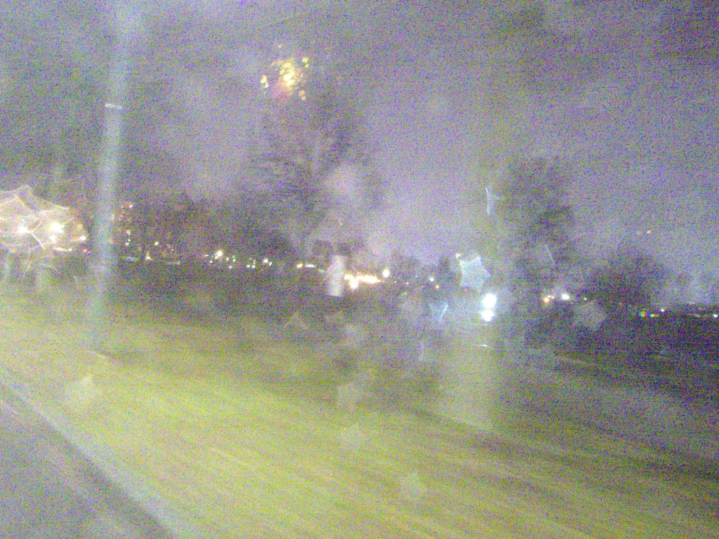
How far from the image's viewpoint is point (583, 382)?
25.9ft

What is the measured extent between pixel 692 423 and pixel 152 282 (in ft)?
66.8

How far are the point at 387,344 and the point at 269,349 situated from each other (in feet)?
9.36

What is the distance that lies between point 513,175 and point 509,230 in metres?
0.46

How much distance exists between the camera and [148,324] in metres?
9.37

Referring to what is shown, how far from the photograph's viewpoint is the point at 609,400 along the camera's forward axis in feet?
22.0

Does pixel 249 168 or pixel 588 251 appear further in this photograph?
pixel 588 251

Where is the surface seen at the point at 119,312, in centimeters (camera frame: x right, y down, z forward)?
(-568, 98, 1042)

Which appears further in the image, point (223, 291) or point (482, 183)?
point (223, 291)

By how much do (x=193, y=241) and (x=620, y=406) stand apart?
53829mm

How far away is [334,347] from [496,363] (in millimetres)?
5280

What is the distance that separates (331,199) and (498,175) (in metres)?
12.2

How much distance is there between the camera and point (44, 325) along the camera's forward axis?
782 centimetres

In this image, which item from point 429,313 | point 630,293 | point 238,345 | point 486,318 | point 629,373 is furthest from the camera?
point 630,293

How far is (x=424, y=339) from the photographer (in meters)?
11.2

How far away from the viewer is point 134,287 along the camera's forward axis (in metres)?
17.8

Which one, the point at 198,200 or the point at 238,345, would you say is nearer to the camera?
the point at 238,345

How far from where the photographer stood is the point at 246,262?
49427 millimetres

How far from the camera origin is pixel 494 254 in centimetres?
392

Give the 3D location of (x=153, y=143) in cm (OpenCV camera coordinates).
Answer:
(-478, -282, 1033)

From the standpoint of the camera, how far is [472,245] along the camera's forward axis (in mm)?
4041

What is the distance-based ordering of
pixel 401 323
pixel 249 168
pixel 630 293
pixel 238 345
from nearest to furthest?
1. pixel 238 345
2. pixel 401 323
3. pixel 249 168
4. pixel 630 293

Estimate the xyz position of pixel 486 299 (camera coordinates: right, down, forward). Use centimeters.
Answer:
(111, 26, 389)
